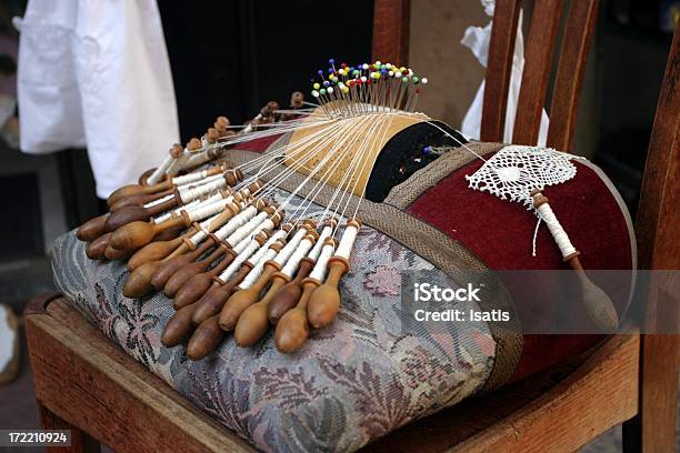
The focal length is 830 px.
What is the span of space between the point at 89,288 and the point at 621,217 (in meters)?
0.49

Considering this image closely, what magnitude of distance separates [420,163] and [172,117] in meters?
0.65

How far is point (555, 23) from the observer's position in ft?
2.88

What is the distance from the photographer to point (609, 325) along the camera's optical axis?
2.26ft

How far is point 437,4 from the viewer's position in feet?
5.06

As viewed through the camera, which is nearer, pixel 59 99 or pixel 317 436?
pixel 317 436

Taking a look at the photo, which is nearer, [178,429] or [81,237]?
[178,429]

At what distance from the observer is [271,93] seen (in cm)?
168

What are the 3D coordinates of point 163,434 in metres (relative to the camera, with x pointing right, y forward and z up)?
(-0.15, 0.69, -0.17)

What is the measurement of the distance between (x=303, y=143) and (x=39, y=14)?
673 mm

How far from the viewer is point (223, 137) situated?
35.4 inches

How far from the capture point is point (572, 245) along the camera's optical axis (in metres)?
0.66

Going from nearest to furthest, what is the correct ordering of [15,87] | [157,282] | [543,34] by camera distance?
[157,282] → [543,34] → [15,87]

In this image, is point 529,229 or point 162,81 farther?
point 162,81

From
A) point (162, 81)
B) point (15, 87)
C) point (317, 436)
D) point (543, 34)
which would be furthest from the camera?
point (15, 87)

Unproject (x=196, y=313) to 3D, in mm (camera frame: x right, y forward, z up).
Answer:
(-111, 640, -67)

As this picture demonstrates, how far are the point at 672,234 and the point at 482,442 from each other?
0.28 metres

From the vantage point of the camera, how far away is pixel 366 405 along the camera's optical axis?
22.8 inches

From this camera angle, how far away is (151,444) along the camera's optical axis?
2.30ft

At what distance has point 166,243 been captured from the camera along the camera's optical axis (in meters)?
0.72

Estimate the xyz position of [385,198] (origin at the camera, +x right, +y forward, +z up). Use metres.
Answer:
(0.04, 0.72, 0.02)

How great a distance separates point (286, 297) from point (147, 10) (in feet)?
2.49

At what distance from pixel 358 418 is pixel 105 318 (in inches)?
12.0
